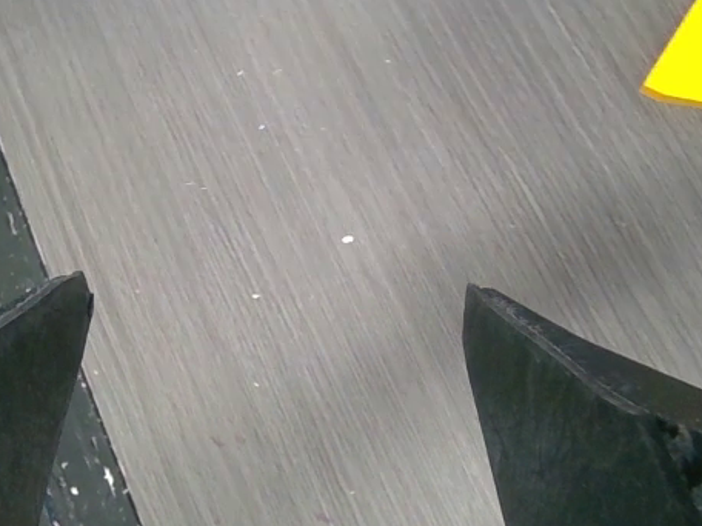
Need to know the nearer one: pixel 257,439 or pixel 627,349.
Pixel 627,349.
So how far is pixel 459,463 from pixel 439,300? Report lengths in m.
0.082 m.
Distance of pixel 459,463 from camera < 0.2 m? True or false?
False.
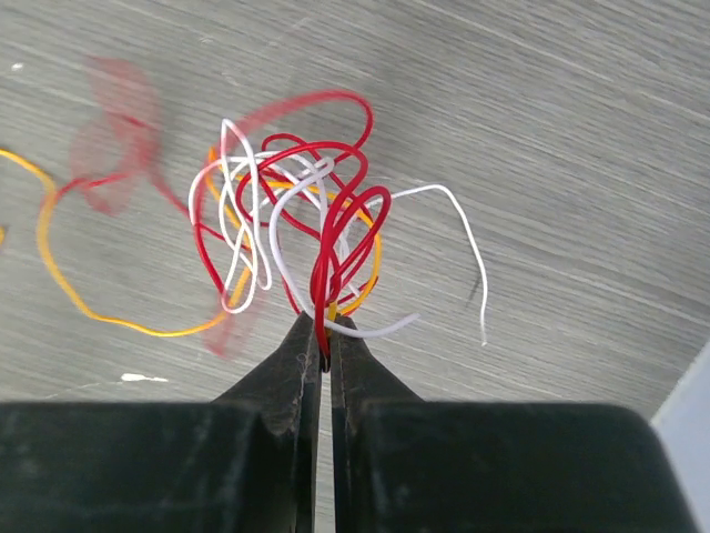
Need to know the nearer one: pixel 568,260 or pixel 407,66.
Pixel 407,66.
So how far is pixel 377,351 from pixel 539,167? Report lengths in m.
0.125 m.
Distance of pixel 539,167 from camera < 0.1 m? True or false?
False.
